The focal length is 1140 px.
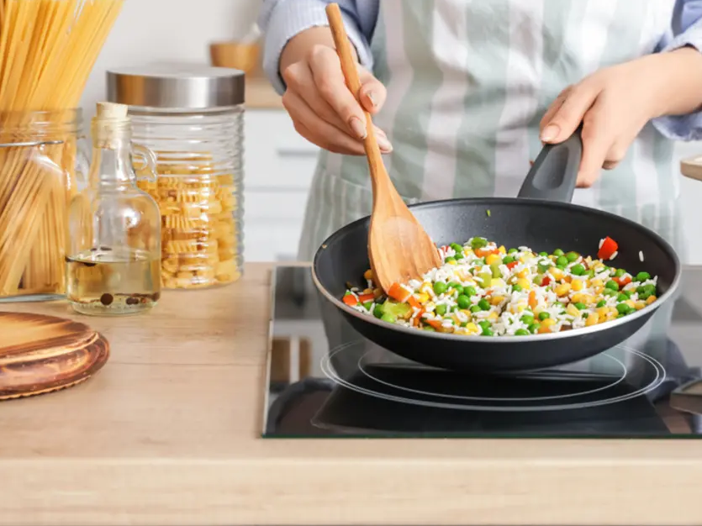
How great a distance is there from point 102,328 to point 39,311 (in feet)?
0.30

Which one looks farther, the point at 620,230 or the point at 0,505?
the point at 620,230

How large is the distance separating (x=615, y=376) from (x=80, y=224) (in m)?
0.50

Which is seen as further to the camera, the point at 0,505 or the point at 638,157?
the point at 638,157

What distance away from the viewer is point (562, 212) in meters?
1.04

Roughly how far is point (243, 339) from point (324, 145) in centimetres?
26

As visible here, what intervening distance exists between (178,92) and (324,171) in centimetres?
42

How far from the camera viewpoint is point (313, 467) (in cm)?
69

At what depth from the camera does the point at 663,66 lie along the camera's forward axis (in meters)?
1.21

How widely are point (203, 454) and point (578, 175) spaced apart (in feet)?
1.71

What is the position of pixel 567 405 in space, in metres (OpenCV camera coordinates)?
(0.15, 0.10, 0.78)

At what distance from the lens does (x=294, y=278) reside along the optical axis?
1.20m

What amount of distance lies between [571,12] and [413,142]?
246 millimetres

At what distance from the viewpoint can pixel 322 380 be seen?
833 mm

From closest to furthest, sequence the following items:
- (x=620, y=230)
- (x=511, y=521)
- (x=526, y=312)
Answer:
(x=511, y=521) → (x=526, y=312) → (x=620, y=230)

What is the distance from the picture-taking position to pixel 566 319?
0.86 metres

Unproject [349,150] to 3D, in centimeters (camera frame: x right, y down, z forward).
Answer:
(0, -11, 112)

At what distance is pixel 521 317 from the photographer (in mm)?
848

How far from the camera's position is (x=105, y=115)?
104cm

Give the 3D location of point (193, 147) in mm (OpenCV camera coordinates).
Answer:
(-155, -114, 1135)

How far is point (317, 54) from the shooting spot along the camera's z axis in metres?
1.15

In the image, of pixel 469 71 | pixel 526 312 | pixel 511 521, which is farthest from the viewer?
pixel 469 71

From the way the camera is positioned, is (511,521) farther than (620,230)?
No
